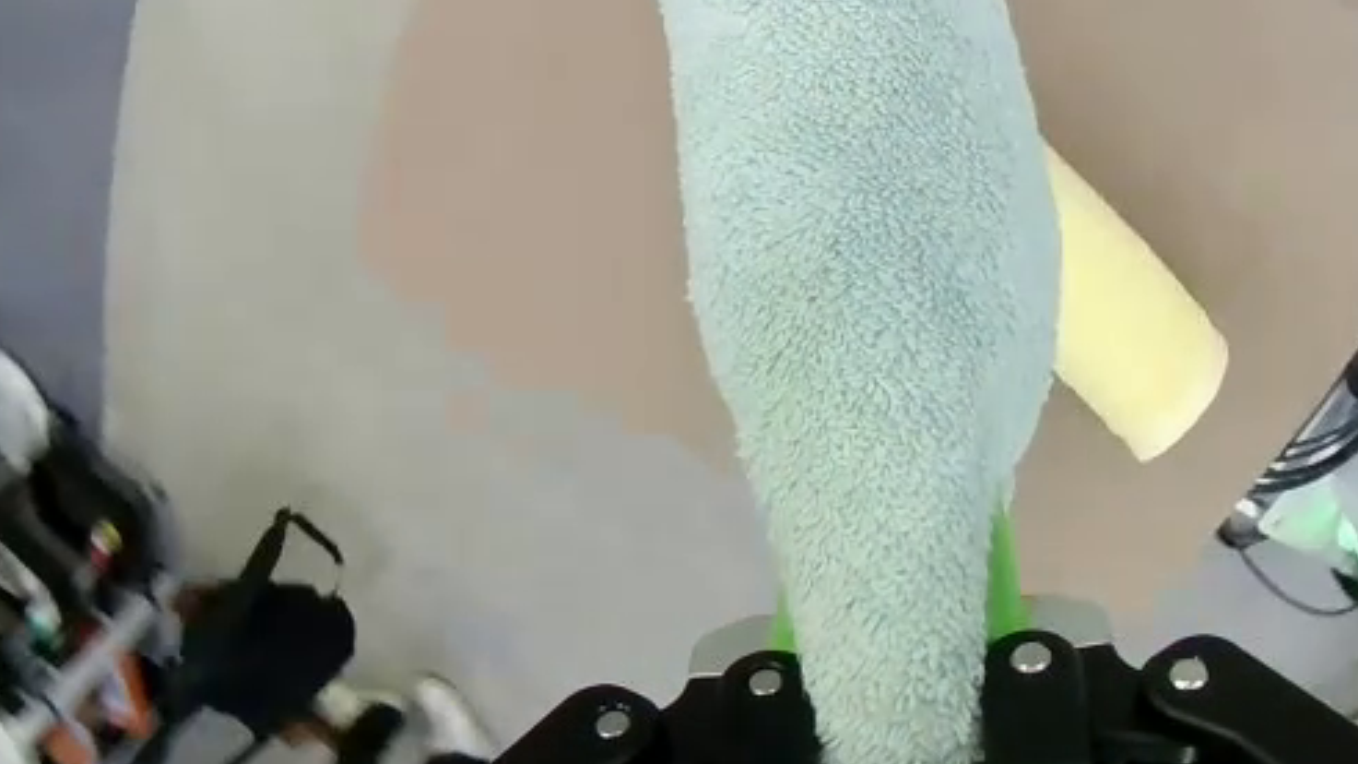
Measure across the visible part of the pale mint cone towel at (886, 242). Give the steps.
True span ≈ 5.5 cm
Edge pixels: (686, 266), (1054, 222)
Span in the image = √((1054 - 686)² + (266 - 222)²) = 371 px
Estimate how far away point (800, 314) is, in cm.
12.7
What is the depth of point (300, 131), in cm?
159.6
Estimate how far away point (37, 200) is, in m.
1.830
